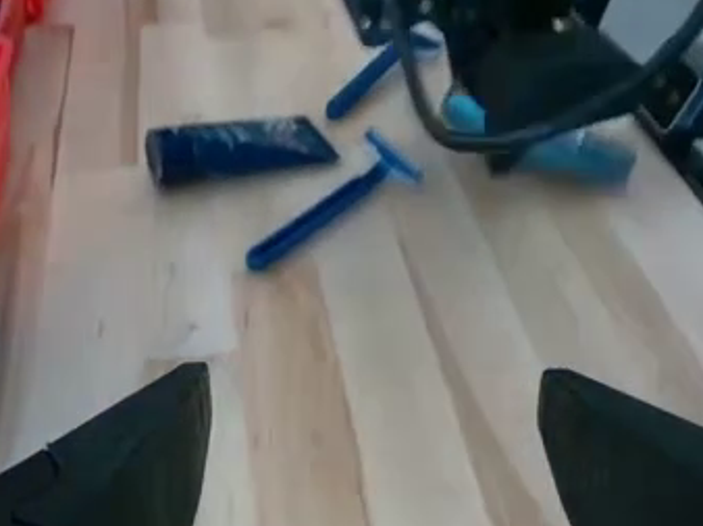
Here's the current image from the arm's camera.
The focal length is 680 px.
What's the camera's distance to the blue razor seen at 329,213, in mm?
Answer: The depth is 348 mm.
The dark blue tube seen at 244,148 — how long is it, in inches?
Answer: Probably 3.9 in.
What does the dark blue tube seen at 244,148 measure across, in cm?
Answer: I'd estimate 3.1 cm.
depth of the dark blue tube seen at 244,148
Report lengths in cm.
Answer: I'd estimate 36.2 cm.
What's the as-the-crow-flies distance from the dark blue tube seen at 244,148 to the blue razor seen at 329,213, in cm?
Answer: Roughly 5.9 cm in a straight line.
